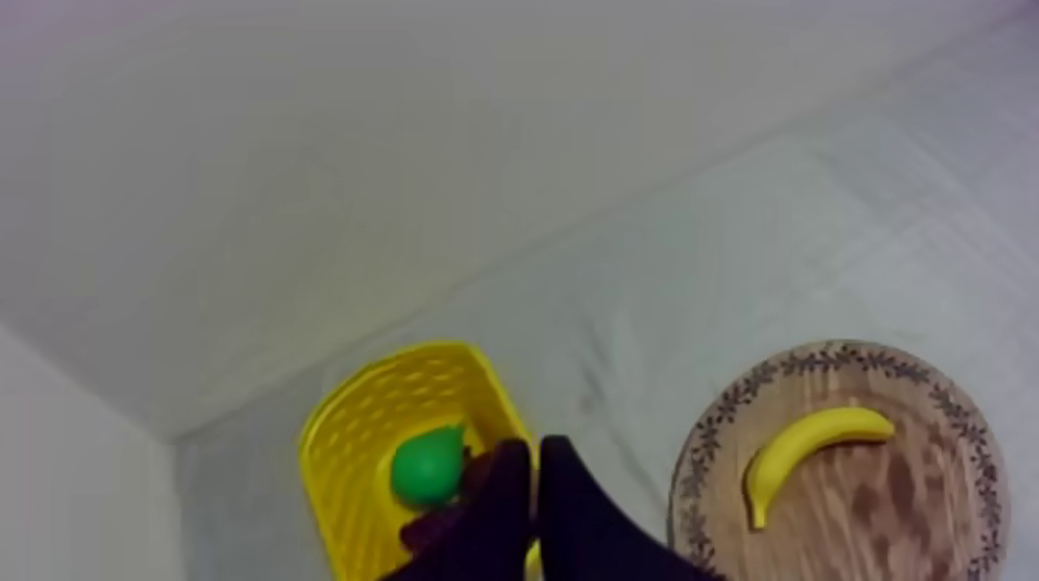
Do you know how wide the pear at (427,465) is? Roughly is fine.

7cm

Identify whichever of the basket at (357,442) and the board at (912,501) lies farther from the camera.

the basket

